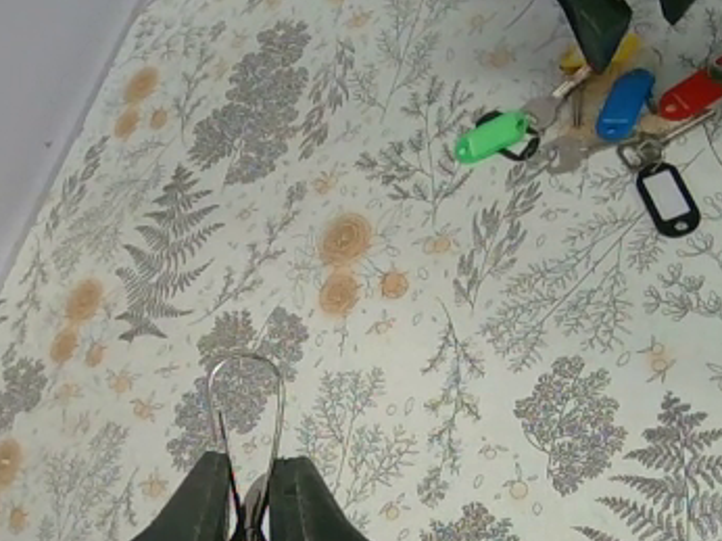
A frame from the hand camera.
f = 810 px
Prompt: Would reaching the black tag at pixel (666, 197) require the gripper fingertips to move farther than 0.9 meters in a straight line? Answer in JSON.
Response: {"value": false}

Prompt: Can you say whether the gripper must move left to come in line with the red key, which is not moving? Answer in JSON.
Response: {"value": false}

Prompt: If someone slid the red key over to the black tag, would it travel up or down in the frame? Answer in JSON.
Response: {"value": "down"}

